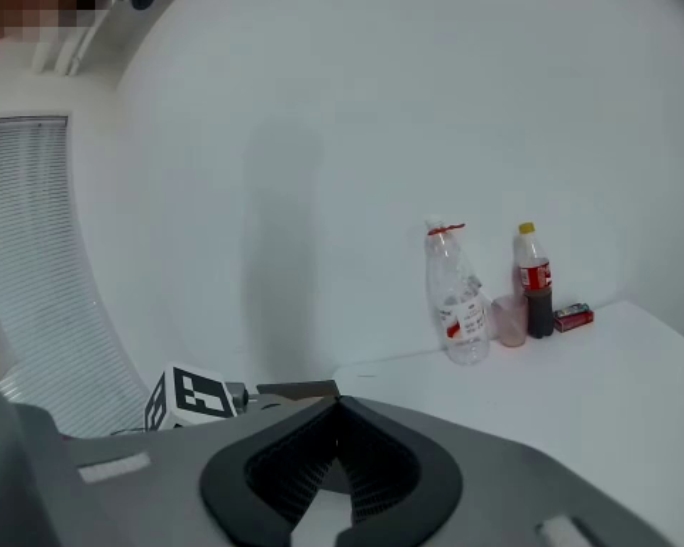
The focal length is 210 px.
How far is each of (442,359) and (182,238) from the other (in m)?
0.784

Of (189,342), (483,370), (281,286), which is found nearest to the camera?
(483,370)

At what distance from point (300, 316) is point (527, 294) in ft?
1.677

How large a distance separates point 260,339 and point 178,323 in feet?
1.242

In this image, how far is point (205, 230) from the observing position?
54.4 cm

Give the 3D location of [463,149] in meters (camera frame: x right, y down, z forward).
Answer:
(0.222, -0.237, 0.345)

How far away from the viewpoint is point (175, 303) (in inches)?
25.23

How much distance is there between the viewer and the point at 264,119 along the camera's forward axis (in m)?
0.439

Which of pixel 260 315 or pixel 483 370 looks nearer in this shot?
pixel 483 370

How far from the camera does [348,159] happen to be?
1.361 feet

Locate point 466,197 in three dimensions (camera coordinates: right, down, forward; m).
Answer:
(0.233, -0.149, 0.368)

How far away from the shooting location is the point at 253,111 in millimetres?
440

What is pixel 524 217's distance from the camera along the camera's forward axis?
0.338 m

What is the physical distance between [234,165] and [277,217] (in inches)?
7.27

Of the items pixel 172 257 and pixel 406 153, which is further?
pixel 172 257

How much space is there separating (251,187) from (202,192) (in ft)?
0.570

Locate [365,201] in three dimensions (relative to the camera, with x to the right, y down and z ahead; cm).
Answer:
(4.7, -14.6, 42.8)

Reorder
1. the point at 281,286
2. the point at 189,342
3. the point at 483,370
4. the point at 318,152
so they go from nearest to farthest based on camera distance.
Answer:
the point at 483,370 → the point at 318,152 → the point at 281,286 → the point at 189,342

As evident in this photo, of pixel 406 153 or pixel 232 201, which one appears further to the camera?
pixel 232 201

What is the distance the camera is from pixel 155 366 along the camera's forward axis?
0.611m

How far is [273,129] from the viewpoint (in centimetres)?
44.0

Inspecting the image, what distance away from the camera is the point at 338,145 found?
41.3cm

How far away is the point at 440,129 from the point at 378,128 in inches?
4.64
